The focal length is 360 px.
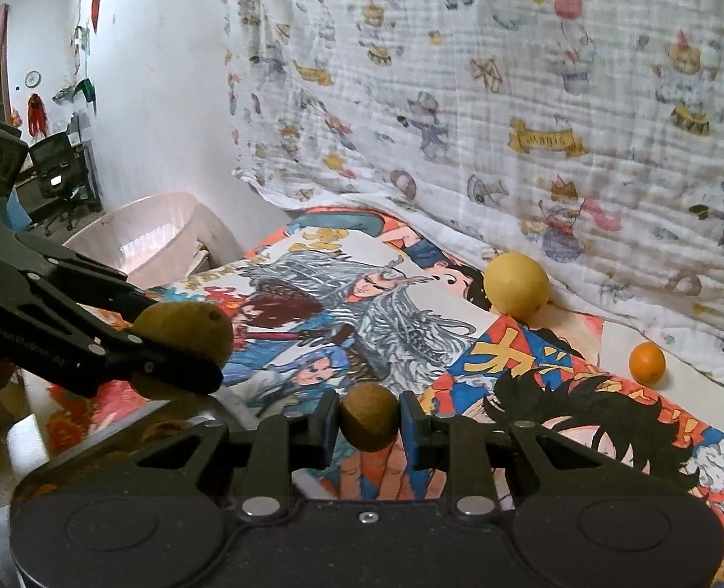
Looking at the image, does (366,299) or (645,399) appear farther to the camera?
(366,299)

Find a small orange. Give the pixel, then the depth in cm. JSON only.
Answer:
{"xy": [647, 363], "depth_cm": 22.1}

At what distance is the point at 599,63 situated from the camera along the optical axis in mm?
205

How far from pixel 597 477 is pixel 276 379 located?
234 millimetres

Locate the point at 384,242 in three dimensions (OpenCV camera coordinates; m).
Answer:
(0.025, -0.057, 0.402)

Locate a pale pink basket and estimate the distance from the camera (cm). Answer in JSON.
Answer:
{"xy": [153, 234], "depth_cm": 102.5}

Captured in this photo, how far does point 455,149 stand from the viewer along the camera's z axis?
0.339 meters

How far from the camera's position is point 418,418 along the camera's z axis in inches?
4.08

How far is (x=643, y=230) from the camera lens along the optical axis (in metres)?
0.242

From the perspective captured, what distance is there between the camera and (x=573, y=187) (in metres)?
0.273

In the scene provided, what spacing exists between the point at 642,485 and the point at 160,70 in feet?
3.963

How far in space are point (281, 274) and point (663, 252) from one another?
1.198 feet

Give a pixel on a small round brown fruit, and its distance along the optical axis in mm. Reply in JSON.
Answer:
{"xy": [368, 410], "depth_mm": 126}

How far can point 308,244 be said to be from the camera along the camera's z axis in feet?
1.332

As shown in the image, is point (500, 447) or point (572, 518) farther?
point (500, 447)

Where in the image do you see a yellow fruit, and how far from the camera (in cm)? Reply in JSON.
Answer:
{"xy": [517, 288], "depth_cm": 28.8}

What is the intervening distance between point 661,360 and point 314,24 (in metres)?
0.539

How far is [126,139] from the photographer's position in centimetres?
130.7

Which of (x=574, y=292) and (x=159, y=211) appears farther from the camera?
(x=159, y=211)

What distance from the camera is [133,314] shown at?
0.681 feet

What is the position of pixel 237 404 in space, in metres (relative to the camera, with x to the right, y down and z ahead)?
(-0.083, 0.073, 0.226)
